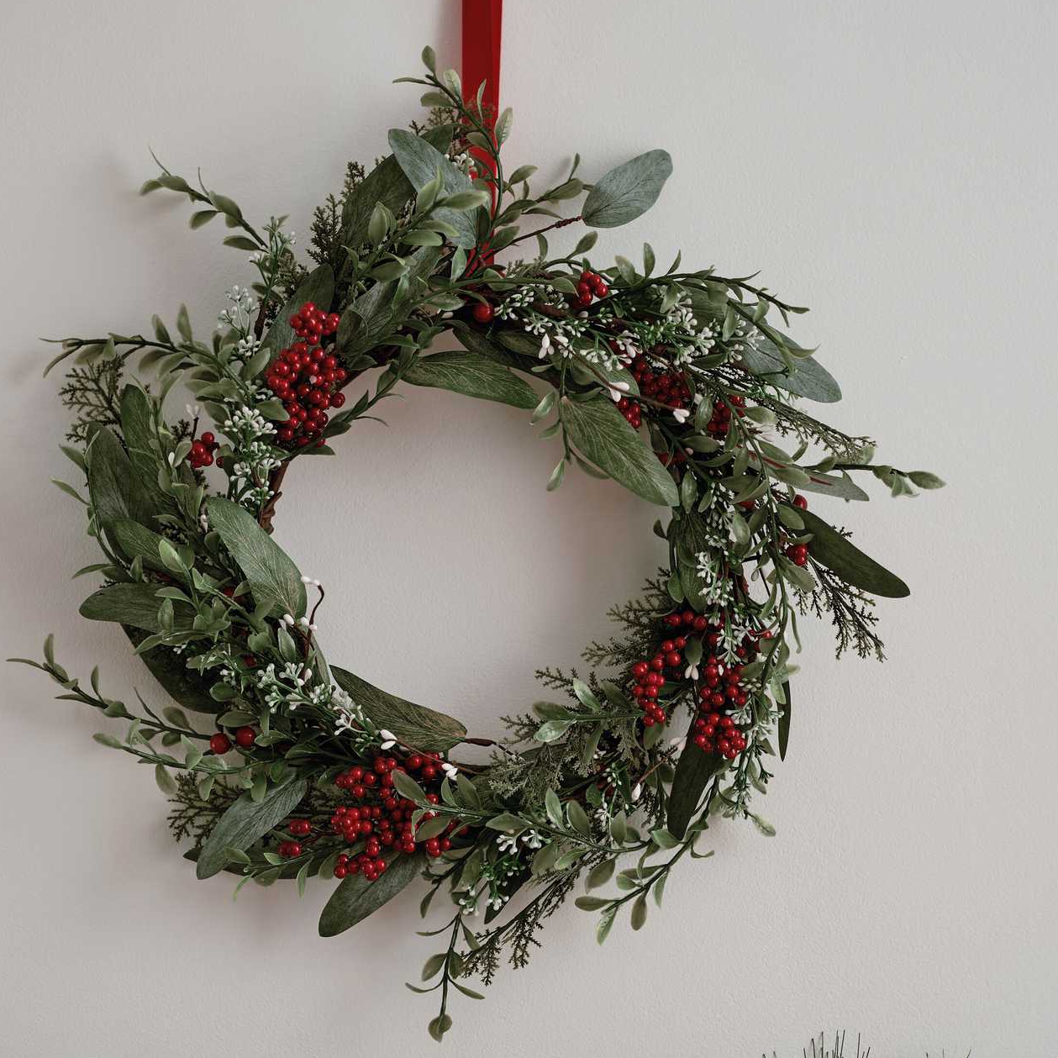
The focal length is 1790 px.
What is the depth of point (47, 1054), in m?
0.93
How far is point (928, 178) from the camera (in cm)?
90.0
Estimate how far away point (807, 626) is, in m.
0.90
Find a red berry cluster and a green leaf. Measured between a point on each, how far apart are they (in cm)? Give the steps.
Red berry cluster: pixel (721, 692), depth ≈ 84.9 cm
Green leaf: pixel (472, 377), depth ≈ 85.9 cm
Difference across the image ≈ 19.2 cm
Depth difference = 85.9 - 84.9 = 1.0 cm
Distance = sqrt(difference across the image^2 + depth difference^2) = sqrt(19.2^2 + 1.0^2) = 19.2 cm
